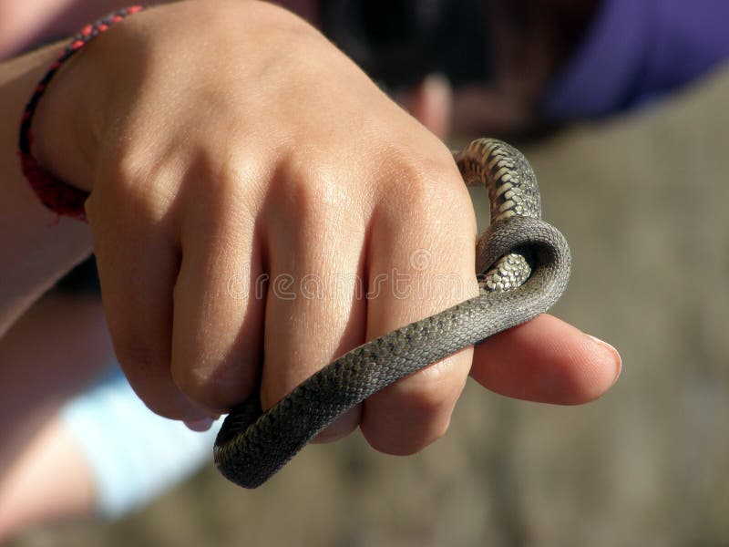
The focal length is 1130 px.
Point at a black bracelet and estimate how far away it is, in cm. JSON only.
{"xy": [29, 164], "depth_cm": 23.7}
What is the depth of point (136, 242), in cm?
19.8
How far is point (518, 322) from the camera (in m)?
0.205
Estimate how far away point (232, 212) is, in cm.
19.3
